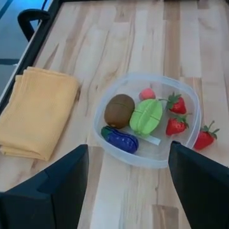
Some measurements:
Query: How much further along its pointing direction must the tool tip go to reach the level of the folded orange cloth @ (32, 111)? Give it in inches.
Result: Approx. 11.5 inches.
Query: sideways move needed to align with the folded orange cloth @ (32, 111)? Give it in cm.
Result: 16.2 centimetres left.
